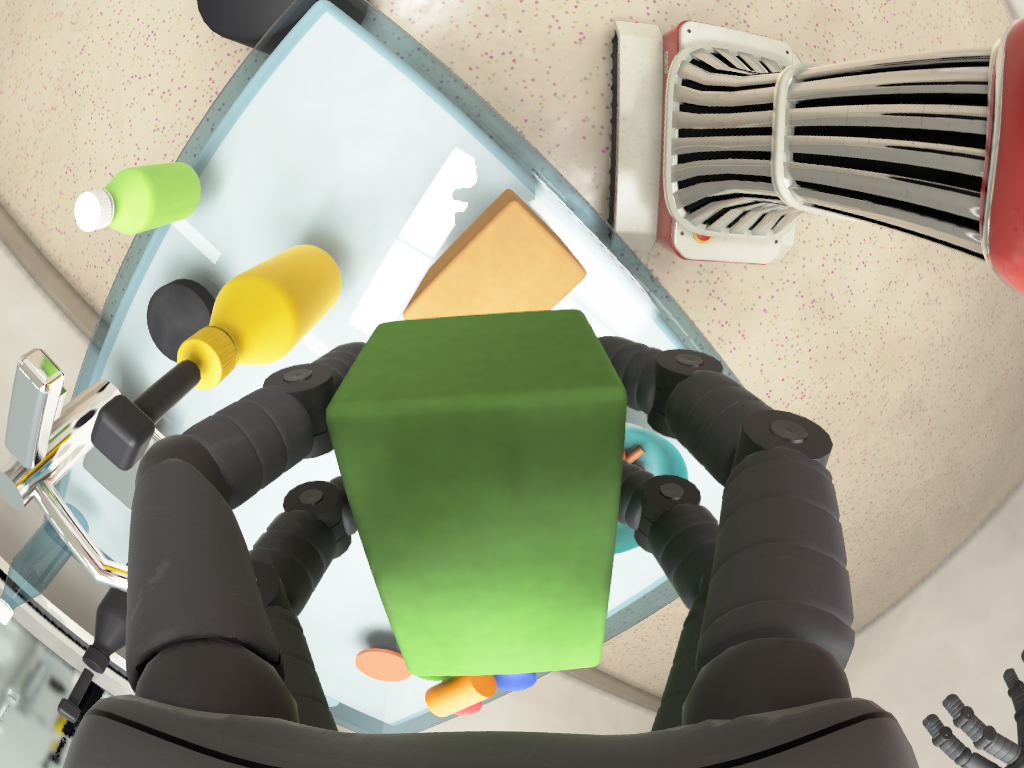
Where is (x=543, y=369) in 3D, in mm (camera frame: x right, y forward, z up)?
(6, 94, 3)

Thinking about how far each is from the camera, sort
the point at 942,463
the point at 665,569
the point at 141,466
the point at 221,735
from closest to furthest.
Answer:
the point at 221,735, the point at 141,466, the point at 665,569, the point at 942,463

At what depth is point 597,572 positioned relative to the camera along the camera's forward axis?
105 millimetres

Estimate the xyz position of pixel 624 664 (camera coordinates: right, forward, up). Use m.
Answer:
(0.524, 2.023, -1.307)

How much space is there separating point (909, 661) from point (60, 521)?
10.572 ft

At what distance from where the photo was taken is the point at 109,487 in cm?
49.4

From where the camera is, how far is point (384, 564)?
10.2cm

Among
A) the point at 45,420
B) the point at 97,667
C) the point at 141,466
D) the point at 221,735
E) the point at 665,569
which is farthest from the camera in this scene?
the point at 97,667

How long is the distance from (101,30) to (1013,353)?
11.781 feet

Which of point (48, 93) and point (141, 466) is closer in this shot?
point (141, 466)

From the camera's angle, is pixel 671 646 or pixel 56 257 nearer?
pixel 56 257

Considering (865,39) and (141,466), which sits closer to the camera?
(141,466)

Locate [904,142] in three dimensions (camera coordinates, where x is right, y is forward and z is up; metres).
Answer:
(0.372, 0.327, 0.229)

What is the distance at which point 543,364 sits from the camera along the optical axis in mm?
97

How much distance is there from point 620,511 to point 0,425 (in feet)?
4.773

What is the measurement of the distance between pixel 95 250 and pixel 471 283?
157.6 cm

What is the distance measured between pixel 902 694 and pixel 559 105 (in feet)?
10.033

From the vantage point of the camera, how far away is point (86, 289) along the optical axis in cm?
118.4

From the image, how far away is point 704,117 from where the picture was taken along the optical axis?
0.755 meters

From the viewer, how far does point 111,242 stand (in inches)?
44.49

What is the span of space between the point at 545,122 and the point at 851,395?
4.356ft

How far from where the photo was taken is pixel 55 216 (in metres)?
1.067

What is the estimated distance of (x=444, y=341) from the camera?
111mm
